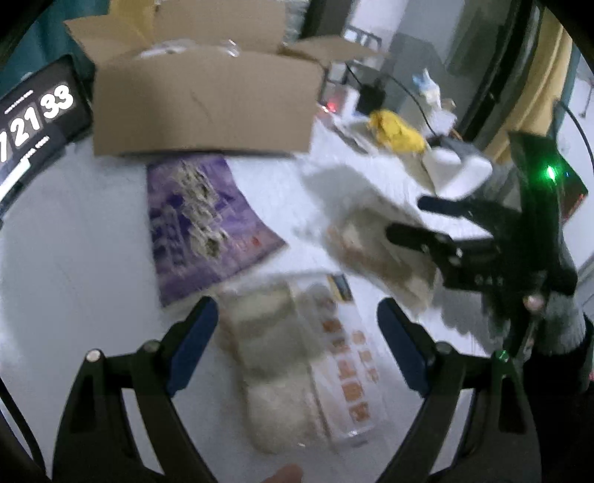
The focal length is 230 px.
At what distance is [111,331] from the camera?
0.11 m

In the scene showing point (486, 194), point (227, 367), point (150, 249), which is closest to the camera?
point (227, 367)

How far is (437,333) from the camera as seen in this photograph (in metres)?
0.17

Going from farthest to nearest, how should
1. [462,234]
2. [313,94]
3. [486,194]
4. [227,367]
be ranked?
1. [486,194]
2. [462,234]
3. [313,94]
4. [227,367]

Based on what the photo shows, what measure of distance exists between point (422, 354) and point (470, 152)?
514 mm

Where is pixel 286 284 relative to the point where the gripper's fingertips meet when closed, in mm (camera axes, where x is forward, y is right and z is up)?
(17, -5, 5)

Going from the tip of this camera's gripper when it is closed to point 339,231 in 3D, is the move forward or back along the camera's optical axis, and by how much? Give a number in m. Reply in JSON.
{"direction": "forward", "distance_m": 0.057}

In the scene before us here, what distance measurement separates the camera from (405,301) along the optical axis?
0.18m

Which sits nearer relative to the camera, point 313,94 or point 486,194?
point 313,94

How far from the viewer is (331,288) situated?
0.502 feet

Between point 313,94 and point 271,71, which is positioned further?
point 313,94

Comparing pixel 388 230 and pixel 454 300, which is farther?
pixel 454 300

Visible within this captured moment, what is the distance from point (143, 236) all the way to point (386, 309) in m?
0.19

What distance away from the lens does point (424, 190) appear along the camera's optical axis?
12.35 inches

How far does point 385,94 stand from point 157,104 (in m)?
0.41

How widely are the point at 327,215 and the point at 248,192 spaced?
3.31 inches

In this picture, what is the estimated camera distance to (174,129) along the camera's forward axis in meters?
0.19

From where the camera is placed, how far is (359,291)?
0.18 m

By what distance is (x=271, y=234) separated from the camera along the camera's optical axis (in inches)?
6.60

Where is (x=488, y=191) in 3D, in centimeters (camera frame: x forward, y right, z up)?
(31.5, 37.4, 9.4)

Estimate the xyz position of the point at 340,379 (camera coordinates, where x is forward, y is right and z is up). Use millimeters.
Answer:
(112, 26, -80)

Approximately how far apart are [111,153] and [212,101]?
0.13m

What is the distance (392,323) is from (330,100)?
15.89 inches

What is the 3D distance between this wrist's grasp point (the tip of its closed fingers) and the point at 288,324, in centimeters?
1.6

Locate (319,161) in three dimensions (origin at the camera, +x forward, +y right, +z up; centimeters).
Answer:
(29.2, 3.3, 10.5)

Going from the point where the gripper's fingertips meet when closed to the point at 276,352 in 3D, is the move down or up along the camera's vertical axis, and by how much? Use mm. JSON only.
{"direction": "down", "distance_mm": 29}

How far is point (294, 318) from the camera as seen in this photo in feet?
0.44
